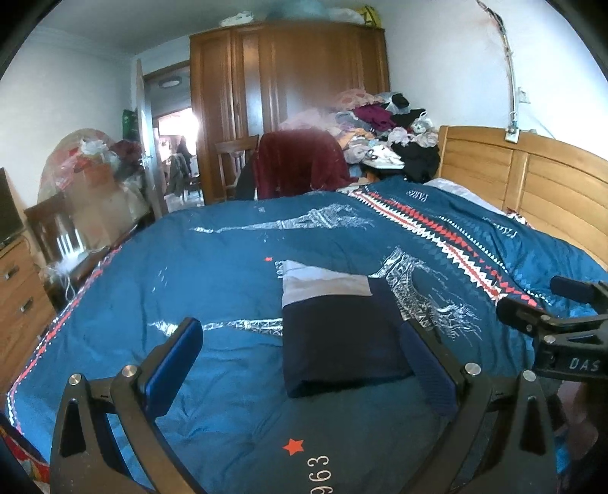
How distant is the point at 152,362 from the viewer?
7.0 cm

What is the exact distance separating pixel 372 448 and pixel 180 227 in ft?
3.63

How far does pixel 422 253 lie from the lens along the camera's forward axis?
2.224 ft

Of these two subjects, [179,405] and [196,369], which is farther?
[196,369]

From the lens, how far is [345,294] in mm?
527

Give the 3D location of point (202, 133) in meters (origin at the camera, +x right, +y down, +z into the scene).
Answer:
(-0.933, -1.118, 1.867)

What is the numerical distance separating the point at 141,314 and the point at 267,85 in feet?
6.96

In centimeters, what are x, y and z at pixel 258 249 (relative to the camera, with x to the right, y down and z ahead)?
(-14.9, -1.2, 81.4)

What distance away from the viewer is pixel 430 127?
4.612 ft

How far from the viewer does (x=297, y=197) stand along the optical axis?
1413mm

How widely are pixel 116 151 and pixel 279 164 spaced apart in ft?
5.42

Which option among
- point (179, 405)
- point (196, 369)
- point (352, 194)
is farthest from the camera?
point (352, 194)

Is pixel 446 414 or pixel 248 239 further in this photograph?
pixel 248 239

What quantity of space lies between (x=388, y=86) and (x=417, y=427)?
2635mm

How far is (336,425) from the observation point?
0.27 metres

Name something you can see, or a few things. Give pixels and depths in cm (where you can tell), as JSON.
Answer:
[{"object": "black clamp", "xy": [550, 319]}, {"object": "blue patterned bedspread", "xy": [213, 266], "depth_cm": 71.1}, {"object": "light grey band", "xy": [325, 285]}, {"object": "wooden headboard", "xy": [532, 178]}, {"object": "tall wardrobe", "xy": [285, 95], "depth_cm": 182.2}]

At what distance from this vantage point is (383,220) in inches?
37.40

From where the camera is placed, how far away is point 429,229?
32.50 inches
